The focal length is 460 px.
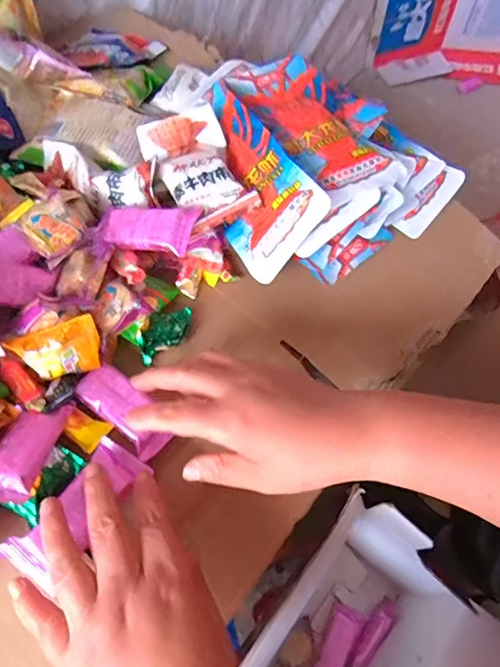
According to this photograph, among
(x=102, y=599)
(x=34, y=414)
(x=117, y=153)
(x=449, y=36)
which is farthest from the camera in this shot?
(x=449, y=36)

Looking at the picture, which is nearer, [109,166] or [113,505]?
[113,505]

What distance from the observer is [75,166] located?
424 mm

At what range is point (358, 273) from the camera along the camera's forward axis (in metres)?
0.465

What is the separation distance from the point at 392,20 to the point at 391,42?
6.7 centimetres

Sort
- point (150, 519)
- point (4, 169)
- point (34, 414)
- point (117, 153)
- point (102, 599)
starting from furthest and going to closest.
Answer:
point (117, 153) > point (4, 169) > point (34, 414) > point (150, 519) > point (102, 599)

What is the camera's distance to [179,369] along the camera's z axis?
0.322 m

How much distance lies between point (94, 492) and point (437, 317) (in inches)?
14.17

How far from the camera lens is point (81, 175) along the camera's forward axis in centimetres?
42.0

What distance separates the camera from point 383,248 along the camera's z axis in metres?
0.475

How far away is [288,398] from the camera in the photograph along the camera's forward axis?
0.996 feet

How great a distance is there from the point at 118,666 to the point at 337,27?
1360 millimetres

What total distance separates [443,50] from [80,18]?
1.202 meters

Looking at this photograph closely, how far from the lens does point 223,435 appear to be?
0.297 meters

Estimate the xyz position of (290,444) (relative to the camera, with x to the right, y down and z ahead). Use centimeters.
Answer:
(2.6, 7.1, 29.7)

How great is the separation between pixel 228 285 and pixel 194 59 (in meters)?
0.364

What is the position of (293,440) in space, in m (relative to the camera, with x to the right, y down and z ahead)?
(0.028, 0.069, 0.296)

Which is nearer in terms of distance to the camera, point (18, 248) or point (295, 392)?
point (295, 392)

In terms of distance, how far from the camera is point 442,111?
55.00 inches

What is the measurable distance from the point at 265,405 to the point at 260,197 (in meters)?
0.202

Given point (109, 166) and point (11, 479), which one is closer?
point (11, 479)

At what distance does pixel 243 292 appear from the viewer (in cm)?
44.0

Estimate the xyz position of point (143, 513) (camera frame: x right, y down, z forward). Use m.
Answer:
(-0.069, 0.117, 0.300)
